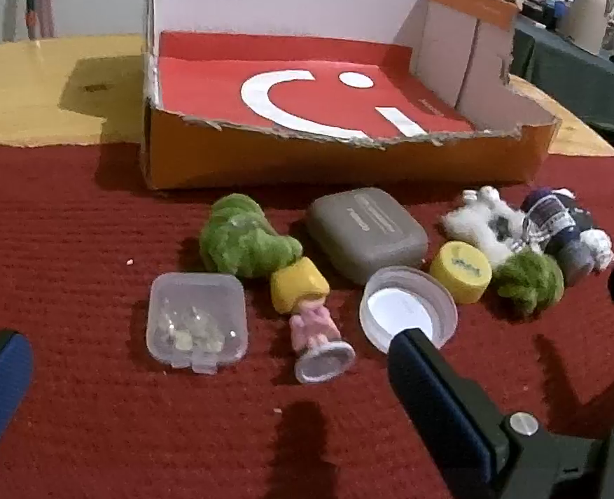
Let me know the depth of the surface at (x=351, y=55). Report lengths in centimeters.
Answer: 40.2cm.
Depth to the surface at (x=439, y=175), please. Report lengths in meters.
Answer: 0.253m.
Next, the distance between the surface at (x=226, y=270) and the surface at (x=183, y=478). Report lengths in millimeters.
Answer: 80mm.
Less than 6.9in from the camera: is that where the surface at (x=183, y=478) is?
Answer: Yes.
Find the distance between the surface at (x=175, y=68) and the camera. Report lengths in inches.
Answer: 13.1in.
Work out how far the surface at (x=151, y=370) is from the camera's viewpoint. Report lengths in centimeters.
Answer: 13.9cm.
